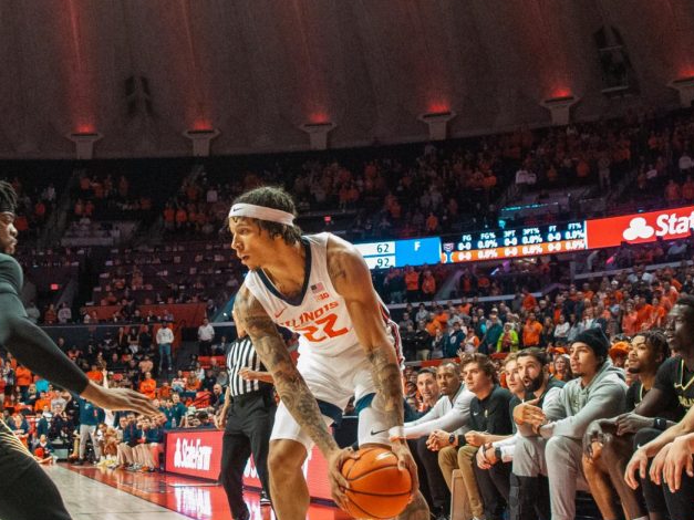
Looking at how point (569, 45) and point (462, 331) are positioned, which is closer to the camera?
point (462, 331)

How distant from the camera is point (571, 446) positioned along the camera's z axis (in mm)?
6403

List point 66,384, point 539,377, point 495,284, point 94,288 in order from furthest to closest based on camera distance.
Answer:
1. point 94,288
2. point 495,284
3. point 539,377
4. point 66,384

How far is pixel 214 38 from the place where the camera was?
29.7m

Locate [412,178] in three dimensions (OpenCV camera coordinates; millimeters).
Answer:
(1980, -2492, 31223)

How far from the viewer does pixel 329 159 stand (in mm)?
32306

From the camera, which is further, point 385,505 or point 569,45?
point 569,45

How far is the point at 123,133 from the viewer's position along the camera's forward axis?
32931mm

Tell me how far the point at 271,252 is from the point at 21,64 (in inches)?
1108

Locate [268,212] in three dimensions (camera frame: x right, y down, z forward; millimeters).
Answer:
(-342, -203, 4351)

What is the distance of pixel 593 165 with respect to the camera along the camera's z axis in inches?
1134

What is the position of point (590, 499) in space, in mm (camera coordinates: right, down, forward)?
(1651, 1634, 6964)

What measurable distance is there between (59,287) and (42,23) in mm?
7839

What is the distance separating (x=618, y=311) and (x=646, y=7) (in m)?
12.8

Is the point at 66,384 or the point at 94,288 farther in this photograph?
the point at 94,288

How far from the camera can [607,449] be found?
238 inches

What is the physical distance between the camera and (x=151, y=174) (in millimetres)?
33246

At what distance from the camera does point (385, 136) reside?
108 ft

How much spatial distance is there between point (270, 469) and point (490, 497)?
3375 mm

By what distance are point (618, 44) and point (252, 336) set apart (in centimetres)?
2678

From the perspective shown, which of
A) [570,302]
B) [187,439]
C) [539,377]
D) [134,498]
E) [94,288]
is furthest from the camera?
[94,288]

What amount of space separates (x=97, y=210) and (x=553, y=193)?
47.1 ft

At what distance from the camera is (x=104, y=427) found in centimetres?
2027
